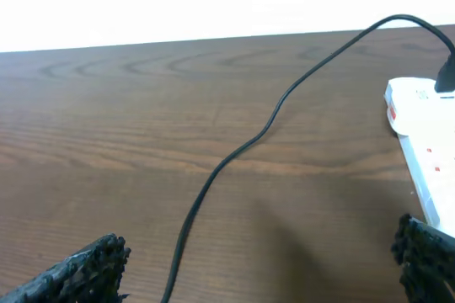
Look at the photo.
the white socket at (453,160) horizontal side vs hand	Right.
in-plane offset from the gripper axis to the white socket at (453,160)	18.7 cm to the right / 4.0 cm down.
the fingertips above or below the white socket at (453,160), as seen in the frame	Below.
